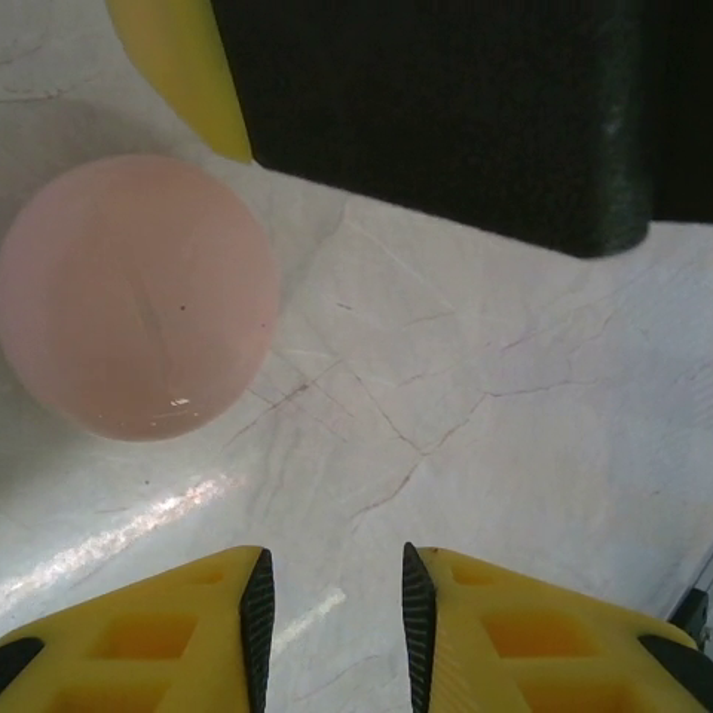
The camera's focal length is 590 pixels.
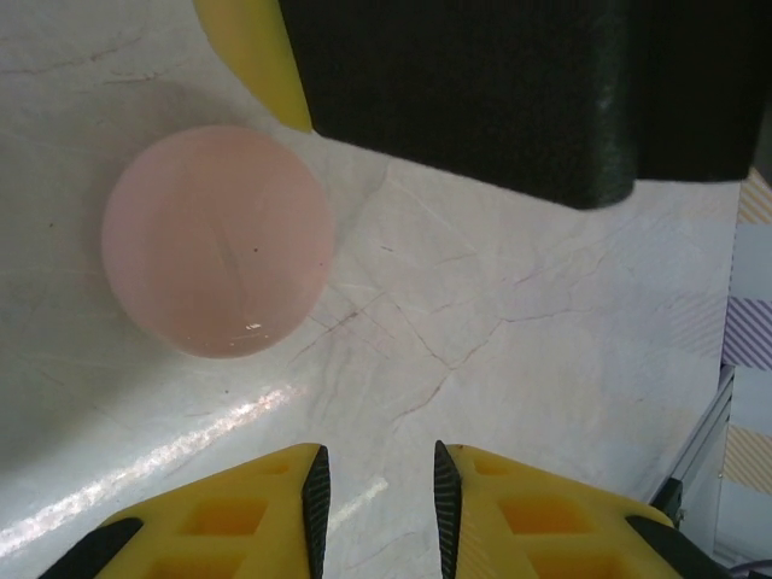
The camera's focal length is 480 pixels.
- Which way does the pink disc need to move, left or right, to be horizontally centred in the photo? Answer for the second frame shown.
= right
